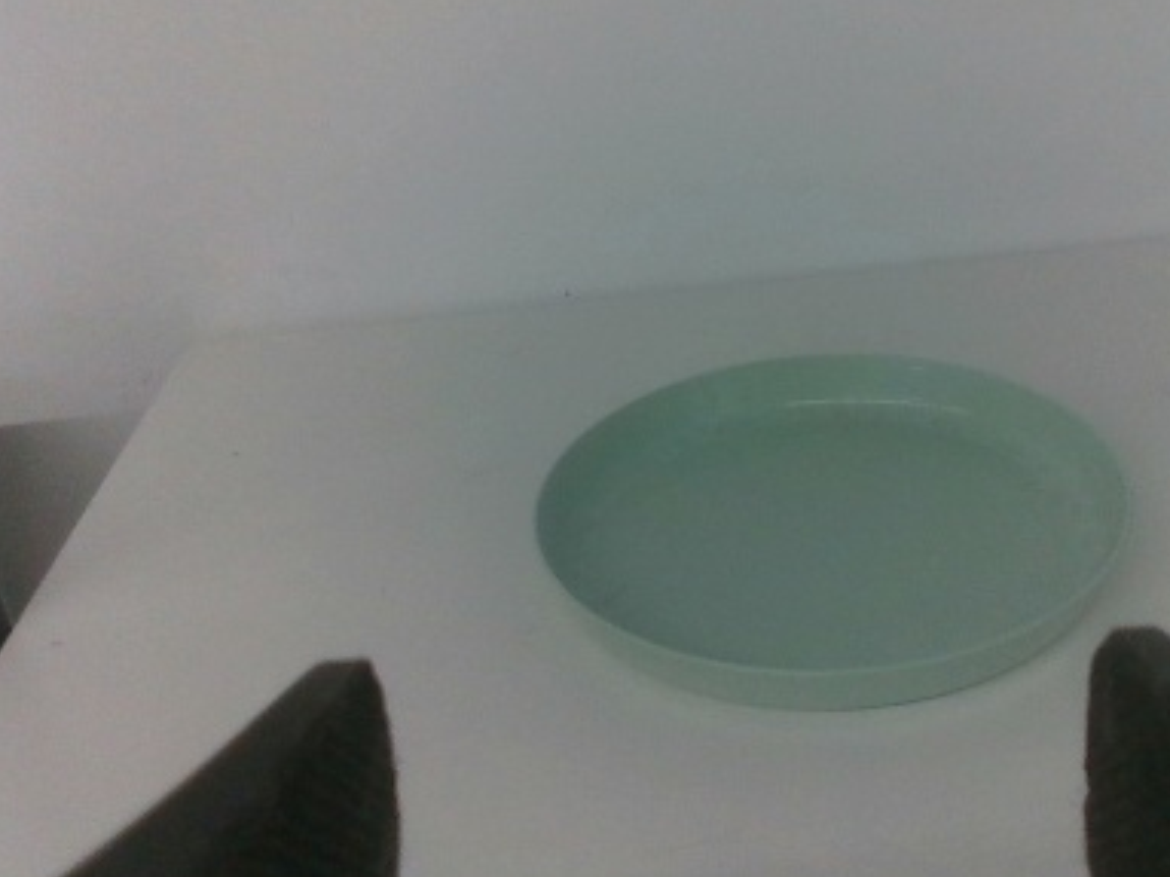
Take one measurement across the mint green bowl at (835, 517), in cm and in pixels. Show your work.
Real size ≈ 18.6 cm
Edge pixels: (539, 531), (1119, 531)
Size in pixels = 1119 - 539 = 580 px
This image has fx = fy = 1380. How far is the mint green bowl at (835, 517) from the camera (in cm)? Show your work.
Depth = focal length × real size / size in pixels = 1380 × 18.6 / 580 = 44.3 cm
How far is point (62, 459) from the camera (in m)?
0.692
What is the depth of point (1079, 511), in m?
0.454
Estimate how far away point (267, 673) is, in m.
0.421
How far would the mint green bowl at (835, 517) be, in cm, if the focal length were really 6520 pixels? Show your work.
Depth = focal length × real size / size in pixels = 6520 × 18.6 / 580 = 209.1 cm
